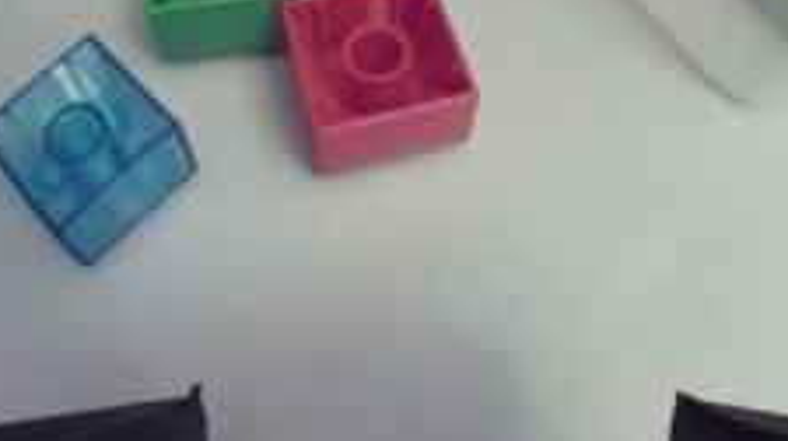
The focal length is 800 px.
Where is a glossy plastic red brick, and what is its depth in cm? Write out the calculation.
Pixel: (383, 78)
Edge pixels: (300, 90), (460, 53)
Apparent span = sqrt((460 - 300)^2 + (90 - 53)^2) = 164 px
Real span: about 3.3 cm
Distance from the camera = focal length * real span / apparent span = 800 * 3.3 / 164 = 16.1 cm
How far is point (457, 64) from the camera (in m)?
0.151
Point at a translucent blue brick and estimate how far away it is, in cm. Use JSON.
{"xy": [85, 145], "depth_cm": 14.0}
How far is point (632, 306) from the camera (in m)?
0.159
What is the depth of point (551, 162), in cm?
17.0
